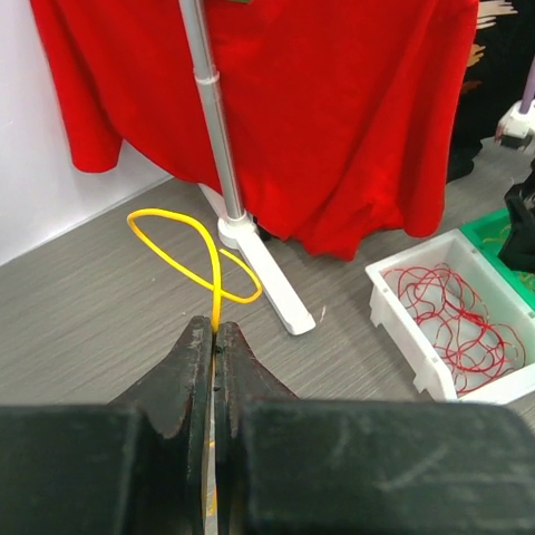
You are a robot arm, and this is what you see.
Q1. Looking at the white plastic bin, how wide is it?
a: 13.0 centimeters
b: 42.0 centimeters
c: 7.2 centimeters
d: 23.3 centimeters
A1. a: 13.0 centimeters

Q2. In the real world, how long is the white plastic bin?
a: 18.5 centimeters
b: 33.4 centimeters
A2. a: 18.5 centimeters

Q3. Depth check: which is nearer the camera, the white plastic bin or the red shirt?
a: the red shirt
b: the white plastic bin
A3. a: the red shirt

